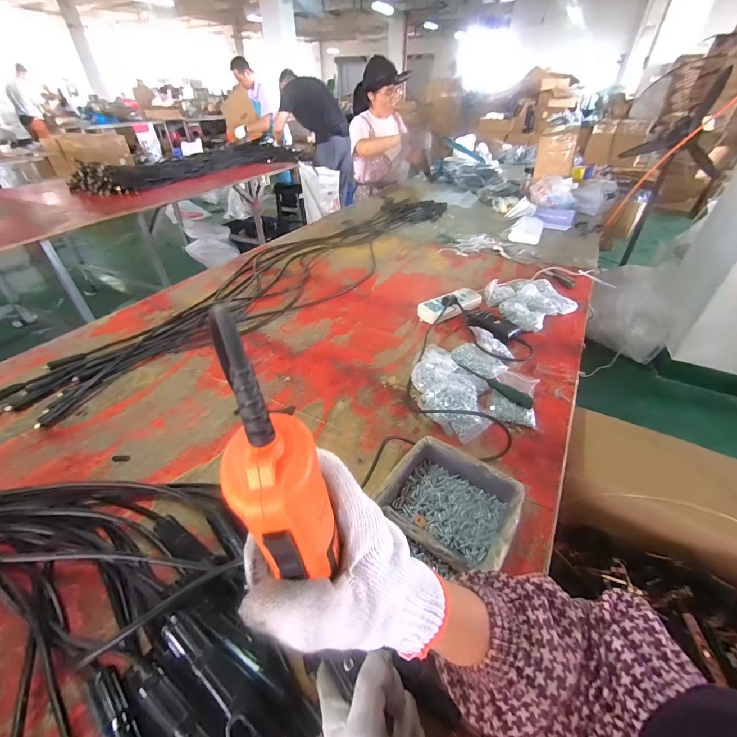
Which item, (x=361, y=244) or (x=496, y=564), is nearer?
(x=496, y=564)

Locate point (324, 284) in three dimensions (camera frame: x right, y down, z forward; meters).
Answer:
(-0.152, -0.289, 1.185)

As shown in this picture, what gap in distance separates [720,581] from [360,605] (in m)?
0.838

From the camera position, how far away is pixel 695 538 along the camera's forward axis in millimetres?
639

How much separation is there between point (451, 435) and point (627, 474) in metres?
0.384

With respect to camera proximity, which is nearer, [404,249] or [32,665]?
[32,665]

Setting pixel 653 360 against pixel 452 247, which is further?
pixel 653 360

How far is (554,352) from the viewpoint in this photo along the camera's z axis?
86.0 centimetres

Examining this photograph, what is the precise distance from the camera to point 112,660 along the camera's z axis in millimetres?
373

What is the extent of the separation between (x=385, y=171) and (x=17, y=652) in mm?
2490

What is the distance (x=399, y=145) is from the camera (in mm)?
2027

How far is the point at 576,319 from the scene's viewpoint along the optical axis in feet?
3.172

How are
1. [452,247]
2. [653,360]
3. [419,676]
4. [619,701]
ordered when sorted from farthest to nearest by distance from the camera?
[653,360]
[452,247]
[419,676]
[619,701]

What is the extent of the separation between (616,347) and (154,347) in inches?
93.26

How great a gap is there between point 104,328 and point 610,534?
1360 millimetres

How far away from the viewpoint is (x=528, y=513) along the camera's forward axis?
533 millimetres

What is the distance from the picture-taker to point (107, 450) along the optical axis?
63.7cm

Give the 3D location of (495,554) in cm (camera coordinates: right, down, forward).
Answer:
(16.2, 23.8, 43.9)

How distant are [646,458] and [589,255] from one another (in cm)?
90.9

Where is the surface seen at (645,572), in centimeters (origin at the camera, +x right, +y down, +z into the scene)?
(56.0, 41.1, 69.4)

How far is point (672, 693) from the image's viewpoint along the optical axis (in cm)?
21.8

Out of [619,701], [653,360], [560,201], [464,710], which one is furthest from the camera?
[653,360]

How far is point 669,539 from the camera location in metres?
0.675
